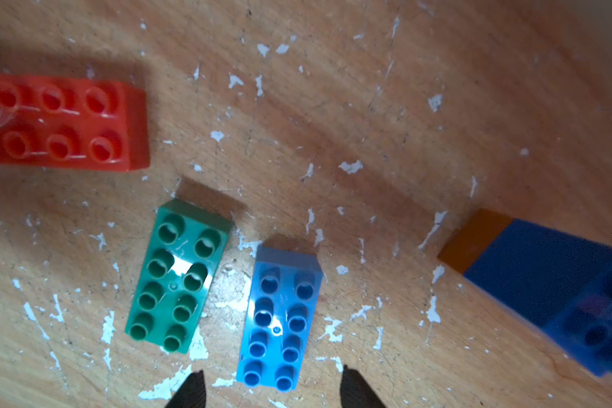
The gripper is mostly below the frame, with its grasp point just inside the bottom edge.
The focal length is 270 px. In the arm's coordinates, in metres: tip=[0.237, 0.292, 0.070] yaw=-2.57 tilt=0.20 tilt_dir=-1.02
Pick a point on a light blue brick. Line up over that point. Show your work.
Light blue brick: at (278, 318)
Spot straight below the gripper: (275, 323)
Gap right in the image ~ 0.002 m
Gap up in the image ~ 0.003 m
Image right, in the arm's axes = (cos(yaw), sin(yaw)) = (cos(-2.57), sin(-2.57)) = (-0.841, -0.541)
Image up, in the arm's axes = (-sin(yaw), cos(yaw)) = (0.541, -0.841)
Move = gap right * image right + gap up * image up = 0.002 * (-0.841, -0.541) + 0.003 * (0.541, -0.841) = (0.000, -0.004) m
Goal = tip + move = (0.237, 0.292) + (0.000, -0.004) = (0.237, 0.288) m
Length of the move = sqrt(0.000**2 + (-0.004)**2) = 0.004 m
Lined up before moving (within 0.02 m)? 0.004 < 0.02, so yes
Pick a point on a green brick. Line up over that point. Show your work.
Green brick: at (175, 277)
Spot straight below the gripper: (275, 323)
Gap right in the image ~ -0.045 m
Gap up in the image ~ 0.022 m
Image right, in the arm's axes = (cos(yaw), sin(yaw)) = (cos(-2.57), sin(-2.57)) = (-0.841, -0.541)
Image up, in the arm's axes = (-sin(yaw), cos(yaw)) = (0.541, -0.841)
Move = gap right * image right + gap up * image up = -0.045 * (-0.841, -0.541) + 0.022 * (0.541, -0.841) = (0.050, 0.006) m
Goal = tip + move = (0.237, 0.292) + (0.050, 0.006) = (0.287, 0.298) m
Length of the move = sqrt(0.050**2 + 0.006**2) = 0.050 m
Lined up before moving (within 0.02 m)? 0.050 >= 0.02, so no
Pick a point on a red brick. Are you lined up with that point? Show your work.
Red brick: at (50, 122)
Spot straight below the gripper: (275, 323)
Gap right in the image ~ -0.088 m
Gap up in the image ~ 0.084 m
Image right, in the arm's axes = (cos(yaw), sin(yaw)) = (cos(-2.57), sin(-2.57)) = (-0.841, -0.541)
Image up, in the arm's axes = (-sin(yaw), cos(yaw)) = (0.541, -0.841)
Move = gap right * image right + gap up * image up = -0.088 * (-0.841, -0.541) + 0.084 * (0.541, -0.841) = (0.119, -0.023) m
Goal = tip + move = (0.237, 0.292) + (0.119, -0.023) = (0.356, 0.269) m
Length of the move = sqrt(0.119**2 + (-0.023)**2) = 0.121 m
Lined up (within 0.02 m)? 0.121 >= 0.02, so no
